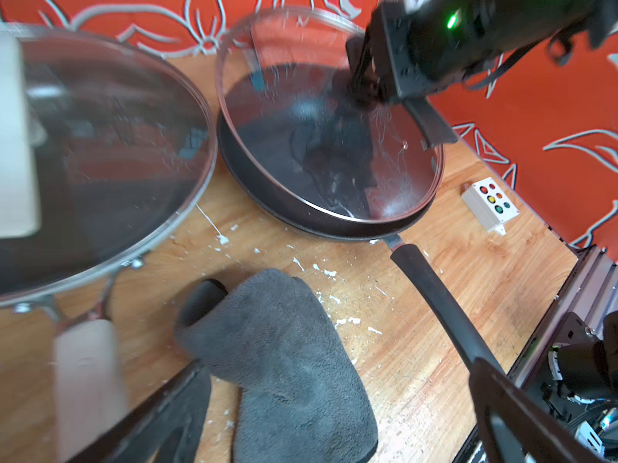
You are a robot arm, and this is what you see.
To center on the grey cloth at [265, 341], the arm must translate left.
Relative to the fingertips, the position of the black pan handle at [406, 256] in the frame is higher.
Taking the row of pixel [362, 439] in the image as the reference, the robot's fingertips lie above it.
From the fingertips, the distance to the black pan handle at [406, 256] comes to 0.21 meters.
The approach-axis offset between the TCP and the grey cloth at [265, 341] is 0.10 meters.
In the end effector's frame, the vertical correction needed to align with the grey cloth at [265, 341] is 0.10 meters down.
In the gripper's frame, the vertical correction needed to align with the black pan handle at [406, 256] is 0.07 meters down.
